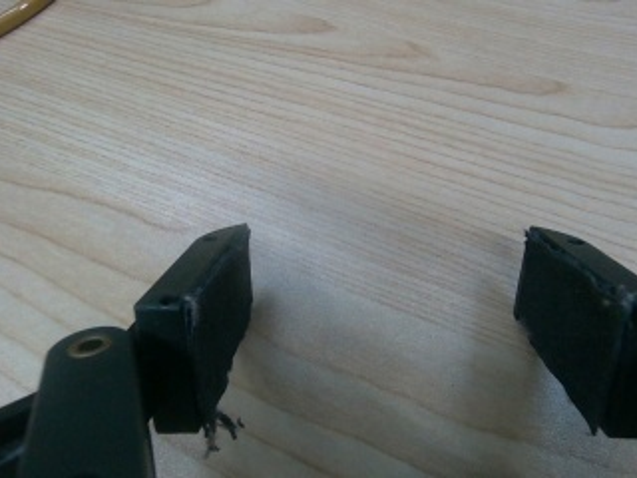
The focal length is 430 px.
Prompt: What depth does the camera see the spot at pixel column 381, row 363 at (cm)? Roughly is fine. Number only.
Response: 10

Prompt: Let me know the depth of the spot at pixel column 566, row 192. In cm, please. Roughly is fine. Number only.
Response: 12

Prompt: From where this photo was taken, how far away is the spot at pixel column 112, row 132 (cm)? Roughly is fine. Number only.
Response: 14

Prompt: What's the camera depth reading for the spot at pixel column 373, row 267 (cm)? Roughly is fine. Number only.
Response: 11

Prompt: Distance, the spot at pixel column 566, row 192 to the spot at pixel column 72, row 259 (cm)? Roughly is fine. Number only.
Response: 14

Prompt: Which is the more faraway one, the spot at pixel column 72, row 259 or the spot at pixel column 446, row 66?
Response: spot at pixel column 446, row 66

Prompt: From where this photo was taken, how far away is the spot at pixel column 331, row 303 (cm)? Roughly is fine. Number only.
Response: 11

